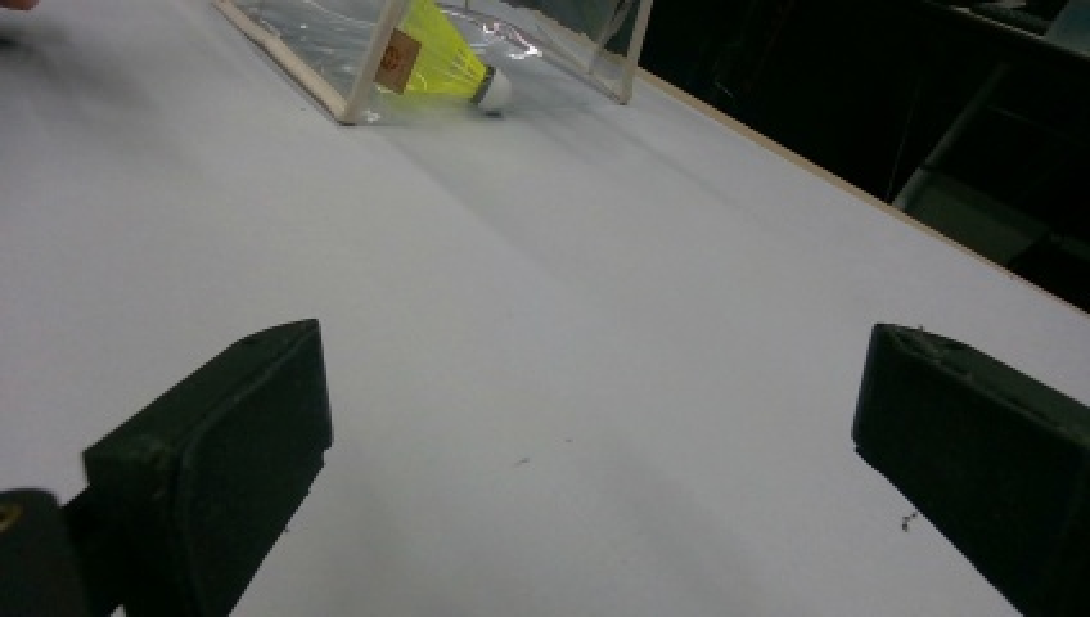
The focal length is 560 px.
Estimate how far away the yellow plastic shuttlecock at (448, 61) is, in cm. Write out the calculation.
Physical span ≈ 4.2 cm
Endpoints: (418, 91), (466, 45)
Span in pixels = √((466 - 418)² + (91 - 45)²) = 66 px
Depth = focal length × physical span / span in pixels = 560 × 4.2 / 66 = 35.6 cm
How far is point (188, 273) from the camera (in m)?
0.20
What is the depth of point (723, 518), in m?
0.18
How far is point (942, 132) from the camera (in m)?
1.47
